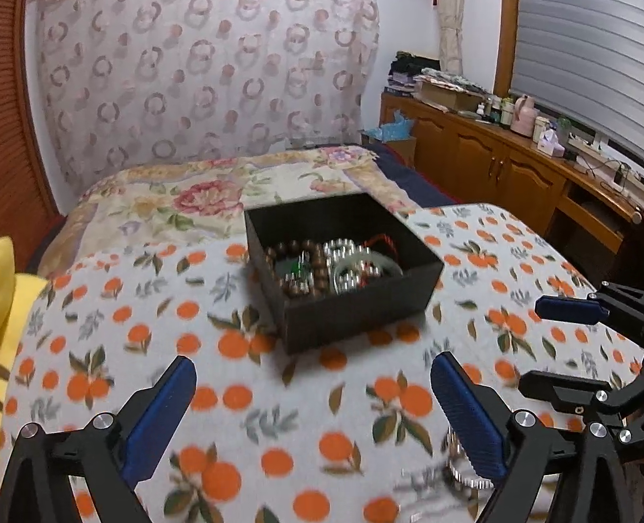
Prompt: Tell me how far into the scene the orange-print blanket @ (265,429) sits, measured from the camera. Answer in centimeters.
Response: The scene depth at the orange-print blanket @ (265,429) is 17 centimetres.

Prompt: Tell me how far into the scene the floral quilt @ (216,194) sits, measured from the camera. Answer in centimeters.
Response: The scene depth at the floral quilt @ (216,194) is 103 centimetres.

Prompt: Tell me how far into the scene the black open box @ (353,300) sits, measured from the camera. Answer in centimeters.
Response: The scene depth at the black open box @ (353,300) is 20 centimetres.

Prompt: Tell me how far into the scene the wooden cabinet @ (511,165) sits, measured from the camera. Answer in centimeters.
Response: The scene depth at the wooden cabinet @ (511,165) is 123 centimetres.

